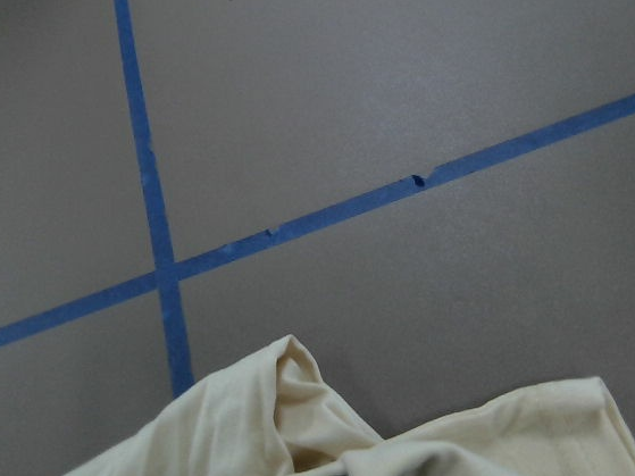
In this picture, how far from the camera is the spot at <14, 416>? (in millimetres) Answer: The spot at <14, 416> sits about 229 millimetres away.
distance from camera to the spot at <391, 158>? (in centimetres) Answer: Around 25.6 centimetres.
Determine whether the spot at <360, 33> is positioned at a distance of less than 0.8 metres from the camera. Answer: Yes.
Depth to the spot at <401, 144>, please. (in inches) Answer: 10.2 inches from the camera.
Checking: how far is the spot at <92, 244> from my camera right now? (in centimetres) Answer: Approximately 26.5 centimetres.
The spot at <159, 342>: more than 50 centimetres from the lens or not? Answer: No.
